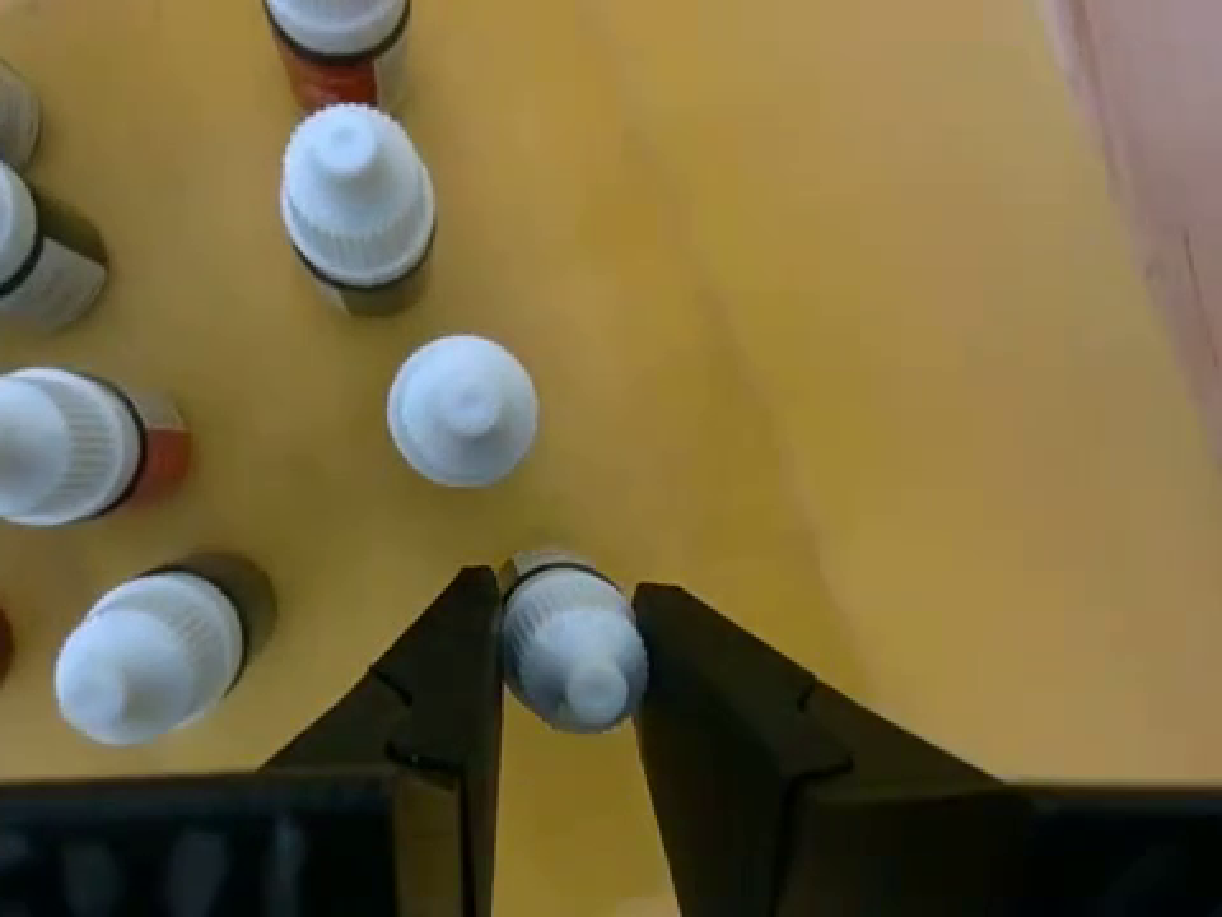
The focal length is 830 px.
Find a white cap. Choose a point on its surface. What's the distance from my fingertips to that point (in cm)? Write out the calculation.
Where the fingertips would meet: at (577, 611), depth ≈ 11.0 cm
White cap: at (151, 658), depth ≈ 8.4 cm
Ahead = object depth - fingertip depth = 8.4 - 11.0 = -2.6 cm
Right of the fingertips ≈ -4.6 cm
Down from the fingertips ≈ 0.0 cm
Straight-line distance = sqrt(ahead^2 + right^2 + down^2) = sqrt((-2.6)^2 + (-4.6)^2 + 0.0^2) = 5.3 cm
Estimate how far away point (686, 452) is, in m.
0.13
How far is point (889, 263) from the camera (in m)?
0.14
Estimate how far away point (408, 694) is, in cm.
6.9
